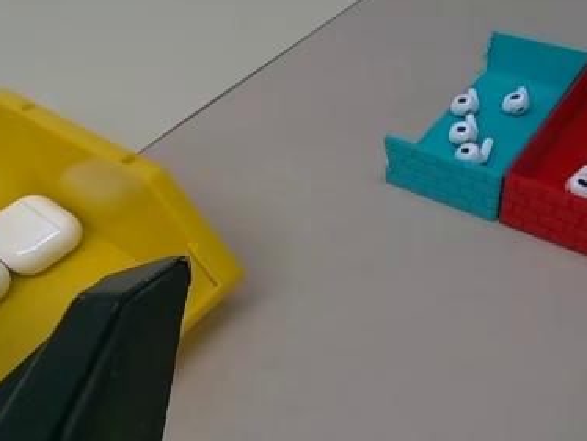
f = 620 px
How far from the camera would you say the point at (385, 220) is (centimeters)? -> 33 cm
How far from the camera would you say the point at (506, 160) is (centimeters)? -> 36 cm
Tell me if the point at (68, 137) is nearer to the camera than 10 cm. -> No
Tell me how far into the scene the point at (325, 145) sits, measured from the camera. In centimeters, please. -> 39 cm
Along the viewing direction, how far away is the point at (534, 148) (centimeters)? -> 33 cm
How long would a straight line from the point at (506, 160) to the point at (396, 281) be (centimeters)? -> 12 cm
